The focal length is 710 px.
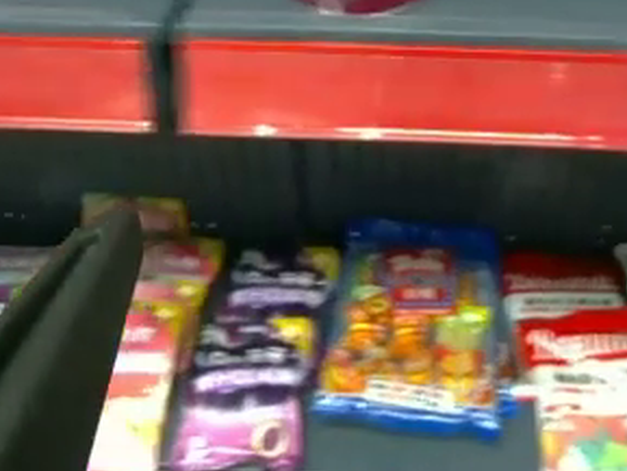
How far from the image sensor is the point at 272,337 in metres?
0.685

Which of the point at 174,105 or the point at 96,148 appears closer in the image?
the point at 174,105

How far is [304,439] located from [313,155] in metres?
0.285

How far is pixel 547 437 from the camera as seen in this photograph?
1.960 ft

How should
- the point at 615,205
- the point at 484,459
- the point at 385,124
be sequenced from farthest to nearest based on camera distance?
1. the point at 615,205
2. the point at 484,459
3. the point at 385,124

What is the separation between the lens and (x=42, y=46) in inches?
12.79

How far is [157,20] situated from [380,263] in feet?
1.421

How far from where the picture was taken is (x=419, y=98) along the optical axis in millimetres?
303

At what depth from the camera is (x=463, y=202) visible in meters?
0.745

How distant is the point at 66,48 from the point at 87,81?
16 millimetres

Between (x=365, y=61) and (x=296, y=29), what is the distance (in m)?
0.033

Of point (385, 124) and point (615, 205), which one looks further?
point (615, 205)

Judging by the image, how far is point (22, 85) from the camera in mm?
332

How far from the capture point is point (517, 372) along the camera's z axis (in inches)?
25.16

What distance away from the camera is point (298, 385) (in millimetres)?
643

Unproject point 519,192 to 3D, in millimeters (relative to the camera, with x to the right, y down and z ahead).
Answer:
(214, -44, 727)

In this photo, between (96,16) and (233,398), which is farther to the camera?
(233,398)

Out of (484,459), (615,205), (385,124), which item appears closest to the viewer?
(385,124)

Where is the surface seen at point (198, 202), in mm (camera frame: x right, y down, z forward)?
(-123, -34, 793)

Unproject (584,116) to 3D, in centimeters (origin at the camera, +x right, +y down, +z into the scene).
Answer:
(11.5, -5.0, 29.5)

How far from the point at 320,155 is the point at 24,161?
32.5cm

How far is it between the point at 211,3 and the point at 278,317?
1.356 feet

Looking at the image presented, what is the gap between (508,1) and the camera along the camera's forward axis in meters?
0.321
